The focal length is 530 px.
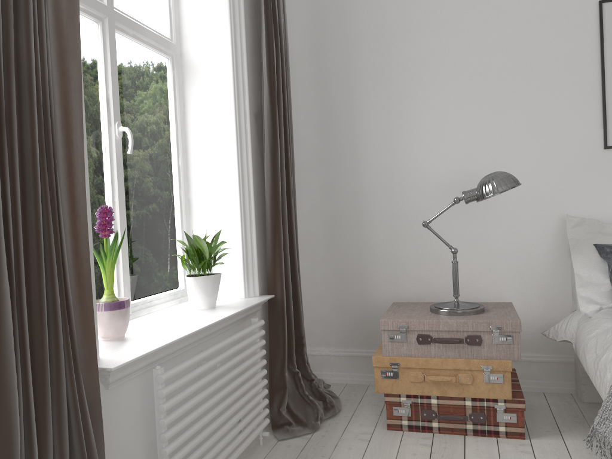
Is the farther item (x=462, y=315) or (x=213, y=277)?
(x=462, y=315)

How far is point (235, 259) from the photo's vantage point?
269 centimetres

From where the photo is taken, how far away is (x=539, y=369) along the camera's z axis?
3.06 meters

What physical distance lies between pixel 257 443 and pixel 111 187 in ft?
4.52

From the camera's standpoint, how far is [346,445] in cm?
247

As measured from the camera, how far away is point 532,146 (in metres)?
3.03

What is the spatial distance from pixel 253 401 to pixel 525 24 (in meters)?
2.52

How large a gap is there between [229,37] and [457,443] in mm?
2233

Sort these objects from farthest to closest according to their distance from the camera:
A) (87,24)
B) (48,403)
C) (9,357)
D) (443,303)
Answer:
(443,303)
(87,24)
(48,403)
(9,357)

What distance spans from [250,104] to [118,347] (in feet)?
4.94

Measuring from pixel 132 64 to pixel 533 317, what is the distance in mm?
2534

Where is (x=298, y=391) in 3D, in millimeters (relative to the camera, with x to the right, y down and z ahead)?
(-40, 861, 2824)

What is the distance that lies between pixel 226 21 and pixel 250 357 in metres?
1.68

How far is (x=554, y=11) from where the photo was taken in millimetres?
2973

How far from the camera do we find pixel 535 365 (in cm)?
306

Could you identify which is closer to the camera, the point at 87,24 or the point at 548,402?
the point at 87,24

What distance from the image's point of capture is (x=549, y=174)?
9.88 ft

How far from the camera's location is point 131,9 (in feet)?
7.88

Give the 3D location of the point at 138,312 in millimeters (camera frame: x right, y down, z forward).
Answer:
(-726, 362, 2302)

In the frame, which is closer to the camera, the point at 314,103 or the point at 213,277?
the point at 213,277

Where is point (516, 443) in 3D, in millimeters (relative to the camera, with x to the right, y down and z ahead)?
(955, 971, 2403)

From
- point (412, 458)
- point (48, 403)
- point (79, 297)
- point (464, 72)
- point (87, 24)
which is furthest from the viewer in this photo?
point (464, 72)

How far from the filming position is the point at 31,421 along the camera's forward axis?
4.02 ft
